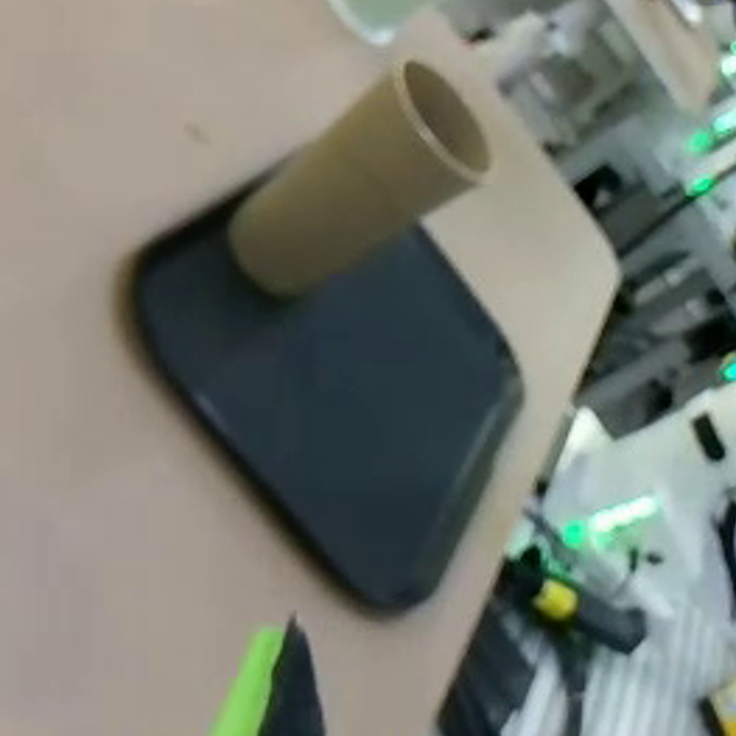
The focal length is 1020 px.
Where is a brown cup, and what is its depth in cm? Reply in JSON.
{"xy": [409, 146], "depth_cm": 55.1}
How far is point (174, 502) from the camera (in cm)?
48.2
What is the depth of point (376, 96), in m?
0.561
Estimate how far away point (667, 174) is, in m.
2.385
